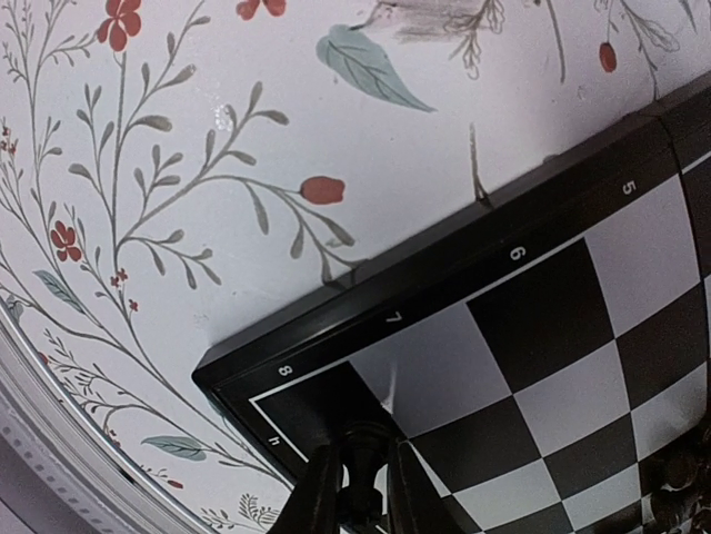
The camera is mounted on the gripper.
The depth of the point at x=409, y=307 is 85 millimetres.
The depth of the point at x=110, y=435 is 140 millimetres.
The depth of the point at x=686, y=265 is 74 millimetres.
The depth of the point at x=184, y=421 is 128 millimetres.
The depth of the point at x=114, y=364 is 123 millimetres.
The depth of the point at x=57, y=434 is 149 millimetres.
